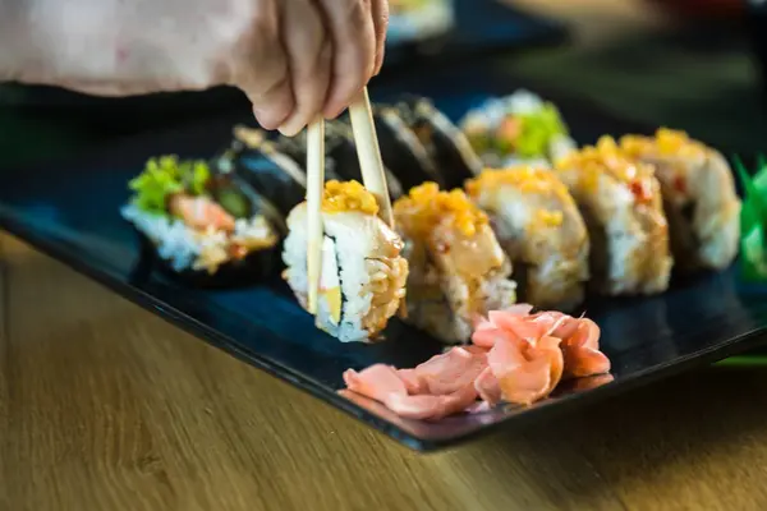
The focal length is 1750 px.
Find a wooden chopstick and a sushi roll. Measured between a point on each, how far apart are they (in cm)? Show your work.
Wooden chopstick: at (315, 206), depth: about 52.7 cm
Sushi roll: at (450, 263), depth: about 55.5 cm
Gap across the image: about 4.5 cm
Depth gap = 55.5 - 52.7 = 2.8 cm
Distance = sqrt(gap across the image^2 + depth gap^2) = sqrt(4.5^2 + 2.8^2) = 5.3 cm
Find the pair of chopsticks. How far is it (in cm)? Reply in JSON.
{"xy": [317, 182], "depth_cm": 52.2}
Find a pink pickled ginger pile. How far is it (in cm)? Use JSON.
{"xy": [490, 366], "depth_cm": 49.4}
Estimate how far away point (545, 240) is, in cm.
57.4
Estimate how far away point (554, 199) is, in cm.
57.9
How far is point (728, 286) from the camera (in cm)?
60.1
